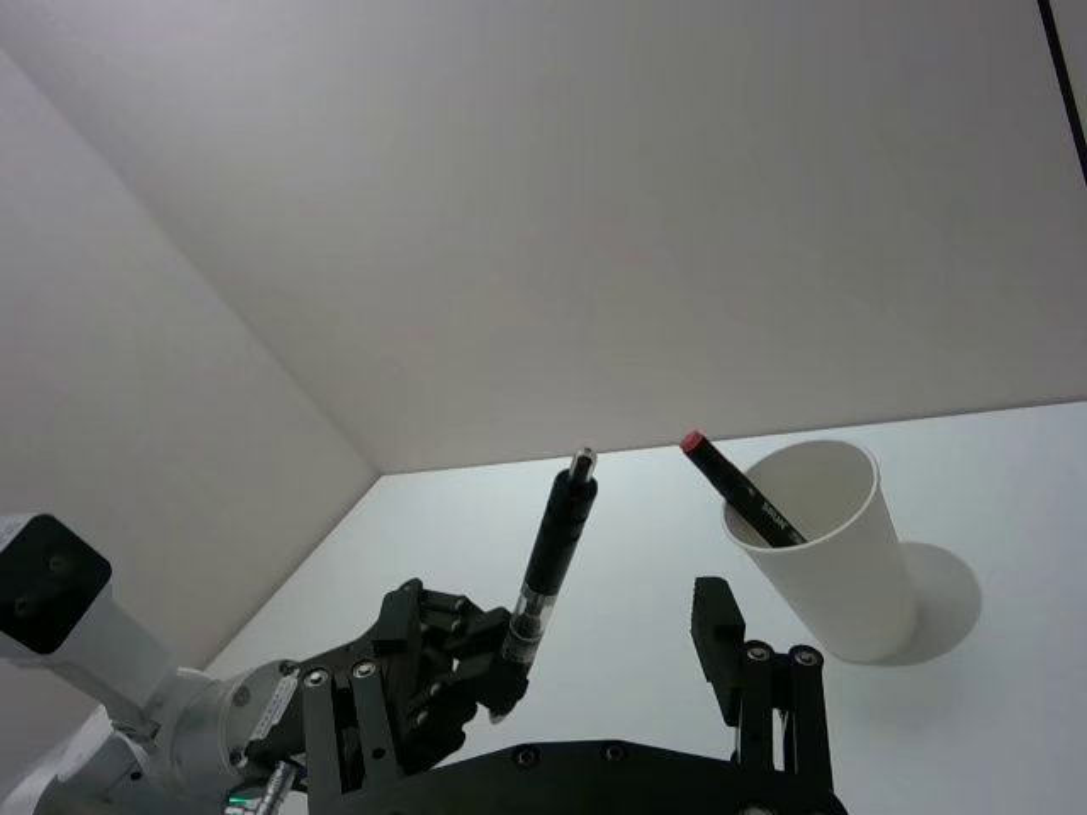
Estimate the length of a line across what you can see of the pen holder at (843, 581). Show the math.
True size ≈ 12.5 cm
Edges: (768, 457), (913, 628)
Apparent size = sqrt((913 - 768)^2 + (628 - 457)^2) = 224 px
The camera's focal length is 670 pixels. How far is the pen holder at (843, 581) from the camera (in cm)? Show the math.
Depth = focal length * true size / apparent size = 670 * 12.5 / 224 = 37.4 cm
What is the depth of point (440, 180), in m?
0.610
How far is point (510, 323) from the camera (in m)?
0.693
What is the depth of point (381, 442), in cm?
102.9
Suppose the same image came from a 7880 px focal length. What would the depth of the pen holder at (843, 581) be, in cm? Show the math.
Depth = focal length * true size / apparent size = 7880 * 12.5 / 224 = 439.7 cm
